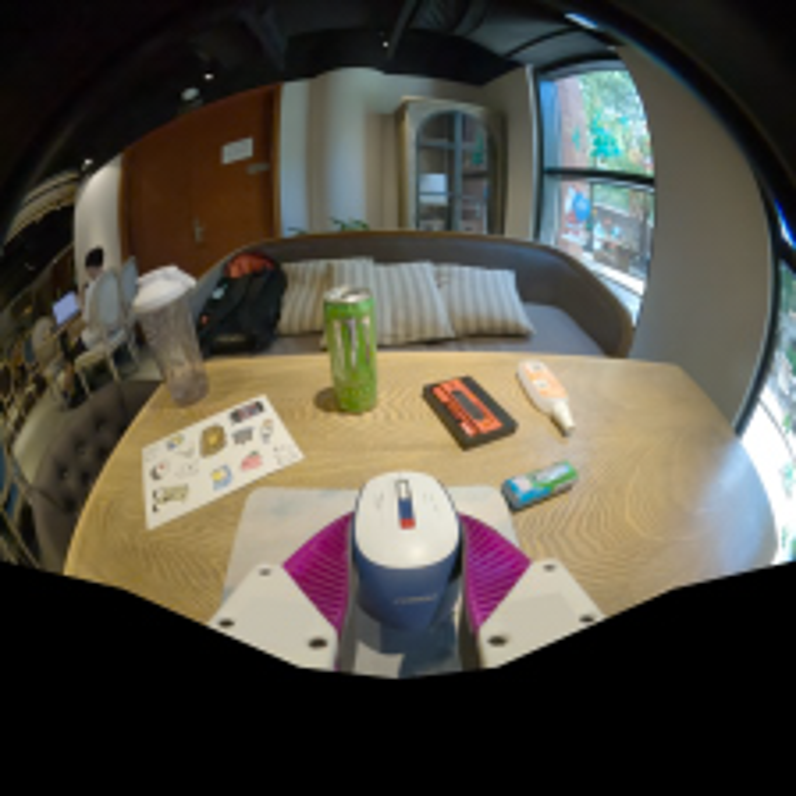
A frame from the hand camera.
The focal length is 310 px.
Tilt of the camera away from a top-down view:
53°
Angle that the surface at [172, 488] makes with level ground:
0°
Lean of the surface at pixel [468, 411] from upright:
88°
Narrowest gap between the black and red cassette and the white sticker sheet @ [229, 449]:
175 mm
